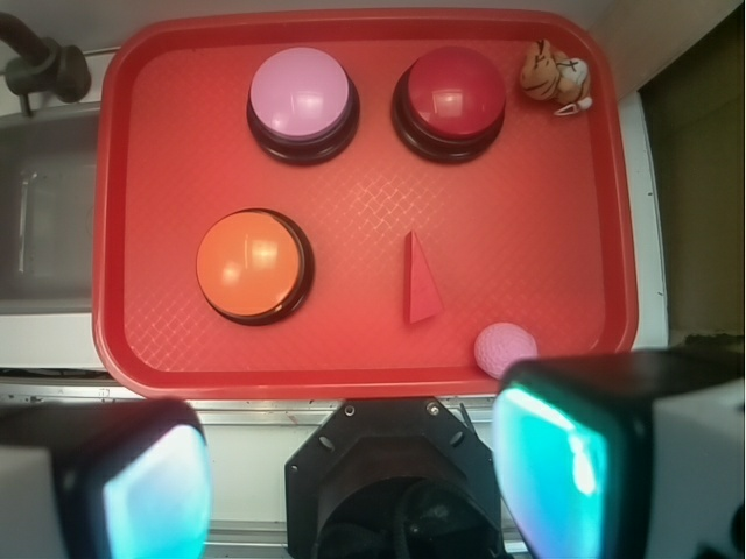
In this image, the depth of the red tray is roughly 0.296 meters.
In this image, the depth of the pink-topped button at <301, 101> is roughly 0.270 meters.
In this image, the depth of the small tiger toy is roughly 0.279 meters.
In this image, the depth of the pink dimpled ball is roughly 0.271 meters.
In this image, the depth of the orange-topped button at <252, 264> is roughly 0.259 meters.
In this image, the depth of the red button at <448, 99> is roughly 0.267 meters.
The small matte red wedge block is at a depth of 0.278 meters.
The orange-topped button at <252, 264> is roughly 0.079 meters across.
